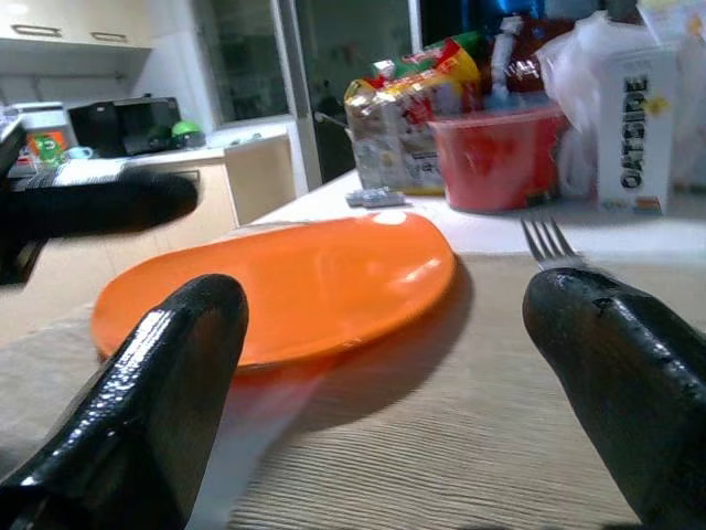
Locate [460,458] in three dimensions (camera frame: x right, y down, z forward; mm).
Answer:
(34, 62, 138)

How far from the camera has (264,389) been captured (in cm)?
18.2

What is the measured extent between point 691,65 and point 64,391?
16.51 inches

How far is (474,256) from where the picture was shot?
0.297m

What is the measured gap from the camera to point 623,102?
1.032 ft

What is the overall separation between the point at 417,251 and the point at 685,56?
22.3 cm

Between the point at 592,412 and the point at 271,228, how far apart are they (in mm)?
391

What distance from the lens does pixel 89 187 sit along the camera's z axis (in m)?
0.175

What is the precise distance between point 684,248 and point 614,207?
91 millimetres

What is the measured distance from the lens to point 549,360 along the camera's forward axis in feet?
0.303

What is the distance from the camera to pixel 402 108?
0.490 meters

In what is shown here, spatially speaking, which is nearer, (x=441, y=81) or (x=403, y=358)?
(x=403, y=358)

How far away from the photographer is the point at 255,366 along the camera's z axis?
0.187 meters

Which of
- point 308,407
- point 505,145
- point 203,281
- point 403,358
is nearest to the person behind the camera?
point 203,281

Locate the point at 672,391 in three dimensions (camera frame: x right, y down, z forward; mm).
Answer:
(44, 18, 60)

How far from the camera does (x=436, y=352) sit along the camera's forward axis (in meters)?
0.195

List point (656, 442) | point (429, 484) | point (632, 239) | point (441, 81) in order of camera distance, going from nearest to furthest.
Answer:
point (656, 442)
point (429, 484)
point (632, 239)
point (441, 81)

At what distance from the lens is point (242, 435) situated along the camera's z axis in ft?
0.522

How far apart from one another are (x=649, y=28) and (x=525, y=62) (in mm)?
149

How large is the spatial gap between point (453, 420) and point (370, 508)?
4.5 cm

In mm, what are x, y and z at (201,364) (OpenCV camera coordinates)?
(-26, 18, 75)

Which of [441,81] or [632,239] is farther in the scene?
[441,81]

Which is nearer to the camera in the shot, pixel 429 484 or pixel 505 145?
pixel 429 484
